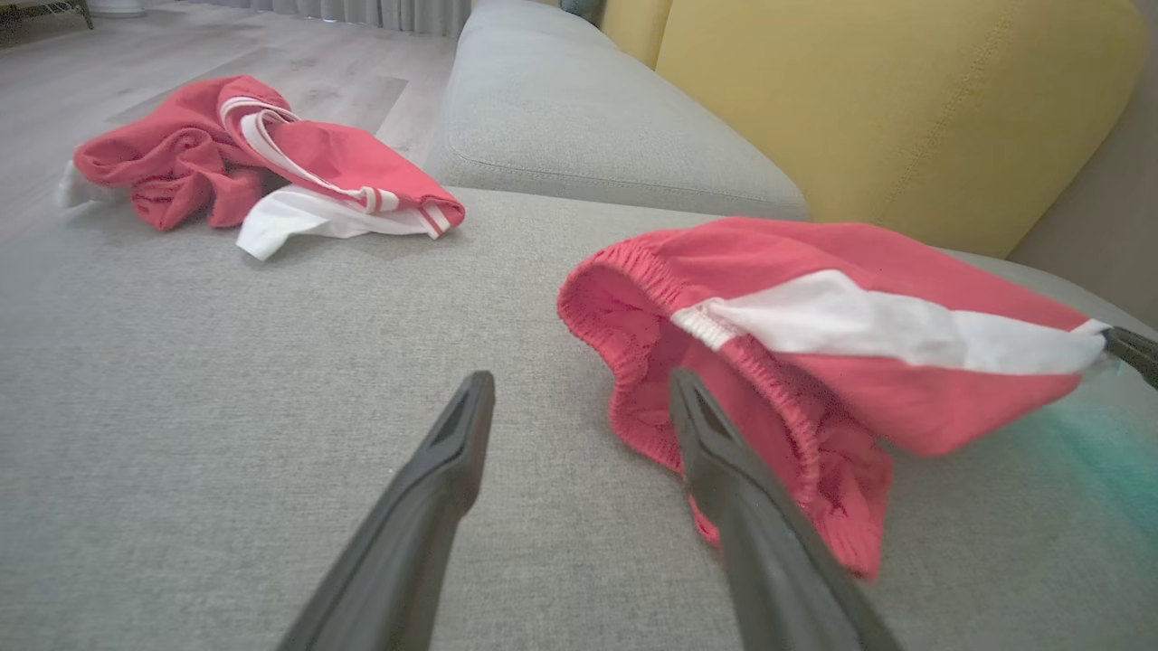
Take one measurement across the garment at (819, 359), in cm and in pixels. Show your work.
Actual size ≈ 13.9 cm
Opposite edges: (614, 245), (968, 441)
Size in pixels = √((968 - 614)² + (441 - 245)²) = 405 px
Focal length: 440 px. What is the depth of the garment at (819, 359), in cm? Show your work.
Distance from the camera = focal length × actual size / size in pixels = 440 × 13.9 / 405 = 15.1 cm
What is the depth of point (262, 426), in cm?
16.8
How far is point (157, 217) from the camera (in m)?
0.254
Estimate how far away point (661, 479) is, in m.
0.181
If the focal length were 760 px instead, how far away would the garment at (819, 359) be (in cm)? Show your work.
Distance from the camera = focal length × actual size / size in pixels = 760 × 13.9 / 405 = 26.1 cm
